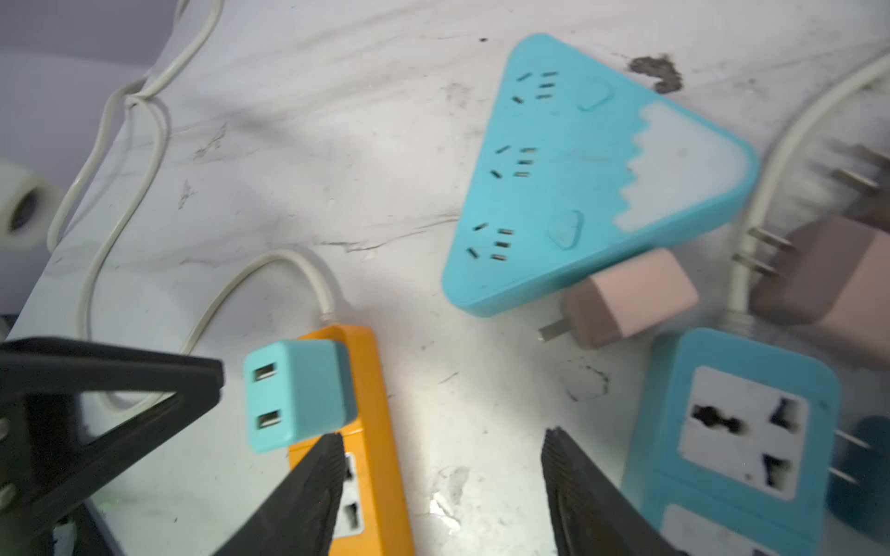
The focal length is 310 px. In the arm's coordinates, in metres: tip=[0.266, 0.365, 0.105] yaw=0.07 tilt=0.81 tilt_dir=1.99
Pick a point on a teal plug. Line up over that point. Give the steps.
Teal plug: at (298, 373)
Going straight down, the gripper lands at: (490, 409)
Gap right in the picture: about -0.069 m
Gap up in the picture: about 0.020 m
Picture right, in the arm's axes = (cos(yaw), sin(yaw)) = (cos(0.07), sin(0.07)) = (0.998, 0.070)
Picture up, in the arm's axes = (-sin(yaw), cos(yaw)) = (-0.070, 0.998)
Move = gap right * picture right + gap up * picture up = -0.069 * (0.998, 0.070) + 0.020 * (-0.070, 0.998) = (-0.070, 0.015) m
Goal = tip + move = (0.266, 0.365) + (-0.070, 0.015) = (0.196, 0.380) m
Distance to move = sqrt((-0.070)^2 + 0.015^2) = 0.072 m
Lined up to begin with (within 0.02 m)? 0.072 >= 0.02, so no
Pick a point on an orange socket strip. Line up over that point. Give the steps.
Orange socket strip: at (384, 537)
Going straight down, the gripper lands at: (490, 409)
Gap right in the picture: about -0.050 m
Gap up in the picture: about -0.053 m
Picture right, in the arm's axes = (cos(yaw), sin(yaw)) = (cos(0.07), sin(0.07)) = (0.998, 0.070)
Picture up, in the arm's axes = (-sin(yaw), cos(yaw)) = (-0.070, 0.998)
Move = gap right * picture right + gap up * picture up = -0.050 * (0.998, 0.070) + (-0.053) * (-0.070, 0.998) = (-0.046, -0.056) m
Goal = tip + move = (0.266, 0.365) + (-0.046, -0.056) = (0.220, 0.309) m
Distance to move = sqrt((-0.046)^2 + (-0.056)^2) = 0.072 m
Lined up to begin with (within 0.02 m)? 0.072 >= 0.02, so no
